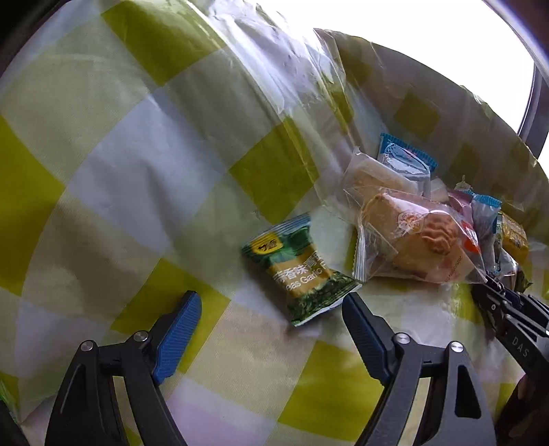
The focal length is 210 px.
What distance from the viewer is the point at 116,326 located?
0.262 feet

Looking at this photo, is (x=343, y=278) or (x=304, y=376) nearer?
(x=304, y=376)

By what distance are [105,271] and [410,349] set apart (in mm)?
129

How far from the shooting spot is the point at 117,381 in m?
0.07

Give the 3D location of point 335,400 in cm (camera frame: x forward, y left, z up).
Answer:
(8.8, -3.6, -9.1)

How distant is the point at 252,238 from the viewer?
133 mm

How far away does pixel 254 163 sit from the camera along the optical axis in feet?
0.37

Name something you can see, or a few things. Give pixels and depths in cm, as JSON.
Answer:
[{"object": "green foil garlic-pea packet", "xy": [300, 271], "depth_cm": 12.2}]

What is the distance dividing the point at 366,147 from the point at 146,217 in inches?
8.32

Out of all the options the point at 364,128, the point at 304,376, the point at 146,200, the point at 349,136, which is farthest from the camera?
the point at 364,128

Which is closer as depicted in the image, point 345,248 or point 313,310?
point 313,310

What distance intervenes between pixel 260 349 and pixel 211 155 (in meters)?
0.10

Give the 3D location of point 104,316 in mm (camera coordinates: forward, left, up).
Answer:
(73, 80, -38)

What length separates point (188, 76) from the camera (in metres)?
0.07

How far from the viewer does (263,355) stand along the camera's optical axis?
0.340 feet

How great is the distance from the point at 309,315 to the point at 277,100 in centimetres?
12.3

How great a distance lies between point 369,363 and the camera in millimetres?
70

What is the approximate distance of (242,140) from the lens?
102 mm
